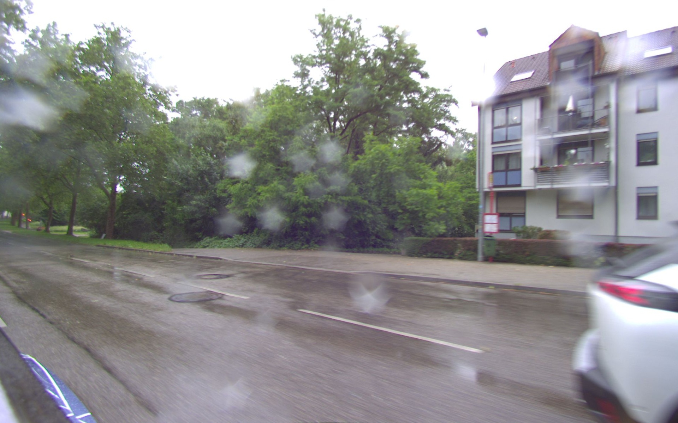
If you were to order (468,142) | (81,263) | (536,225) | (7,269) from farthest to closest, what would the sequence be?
(468,142) → (536,225) → (81,263) → (7,269)

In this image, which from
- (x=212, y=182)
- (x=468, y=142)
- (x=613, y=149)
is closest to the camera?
(x=613, y=149)

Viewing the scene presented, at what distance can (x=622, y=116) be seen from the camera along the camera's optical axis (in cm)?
1850

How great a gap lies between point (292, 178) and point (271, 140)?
2598 millimetres

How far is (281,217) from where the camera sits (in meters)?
18.5

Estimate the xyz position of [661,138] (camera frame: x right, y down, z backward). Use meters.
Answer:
(16.26, -3.49, -17.47)

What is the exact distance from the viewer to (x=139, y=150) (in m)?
27.7

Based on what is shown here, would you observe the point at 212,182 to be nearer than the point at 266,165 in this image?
No

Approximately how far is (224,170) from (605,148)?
84.9 ft

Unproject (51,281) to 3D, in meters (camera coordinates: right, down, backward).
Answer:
(-7.35, 1.80, -9.16)

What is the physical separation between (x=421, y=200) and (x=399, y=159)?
9.21 ft

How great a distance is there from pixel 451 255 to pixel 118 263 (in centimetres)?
1338

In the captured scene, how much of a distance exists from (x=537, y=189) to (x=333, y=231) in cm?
1166

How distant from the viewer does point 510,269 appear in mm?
11731

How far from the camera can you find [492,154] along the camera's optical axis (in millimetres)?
22043

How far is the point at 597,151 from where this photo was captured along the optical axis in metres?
19.2

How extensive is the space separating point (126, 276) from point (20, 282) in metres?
2.35

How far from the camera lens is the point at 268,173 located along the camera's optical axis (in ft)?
63.3

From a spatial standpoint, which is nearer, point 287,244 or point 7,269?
point 7,269

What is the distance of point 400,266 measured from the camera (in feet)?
41.3

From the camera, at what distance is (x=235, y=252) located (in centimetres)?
1876

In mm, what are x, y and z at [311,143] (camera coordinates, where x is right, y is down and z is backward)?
(-1335, -3926, -21166)

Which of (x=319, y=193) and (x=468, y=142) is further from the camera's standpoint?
(x=468, y=142)
